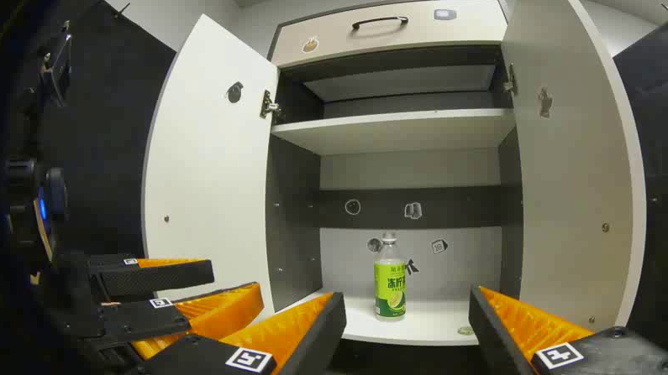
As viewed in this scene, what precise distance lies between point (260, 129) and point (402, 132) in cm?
28.5

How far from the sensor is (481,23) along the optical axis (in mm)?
368

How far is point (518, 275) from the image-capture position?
0.388 meters

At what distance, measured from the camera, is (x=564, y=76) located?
0.170 metres

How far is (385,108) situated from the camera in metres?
0.724

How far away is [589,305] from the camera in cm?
13.0

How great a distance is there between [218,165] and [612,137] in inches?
19.20

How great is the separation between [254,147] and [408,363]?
2.438 ft

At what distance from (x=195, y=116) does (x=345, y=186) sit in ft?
1.566

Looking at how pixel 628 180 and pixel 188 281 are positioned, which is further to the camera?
pixel 188 281

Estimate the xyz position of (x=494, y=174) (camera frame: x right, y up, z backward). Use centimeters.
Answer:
(40.2, 3.6, -59.0)

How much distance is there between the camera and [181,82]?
315 mm

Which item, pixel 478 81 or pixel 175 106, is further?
pixel 478 81

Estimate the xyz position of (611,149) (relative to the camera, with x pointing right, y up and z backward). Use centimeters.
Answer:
(19.8, 2.9, -11.5)

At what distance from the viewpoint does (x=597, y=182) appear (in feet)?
0.453

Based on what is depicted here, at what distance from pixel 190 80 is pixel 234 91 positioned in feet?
0.343

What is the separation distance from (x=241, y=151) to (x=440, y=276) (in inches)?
22.89

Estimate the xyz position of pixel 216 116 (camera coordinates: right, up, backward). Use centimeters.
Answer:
(-19.7, 12.4, -39.4)

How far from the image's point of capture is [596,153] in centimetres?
13.6

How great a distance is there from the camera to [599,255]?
13.0 cm

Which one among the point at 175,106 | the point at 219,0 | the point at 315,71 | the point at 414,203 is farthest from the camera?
the point at 219,0

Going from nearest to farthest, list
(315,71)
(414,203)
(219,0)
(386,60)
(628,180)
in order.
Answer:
(628,180), (386,60), (315,71), (414,203), (219,0)

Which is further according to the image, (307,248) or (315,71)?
(307,248)
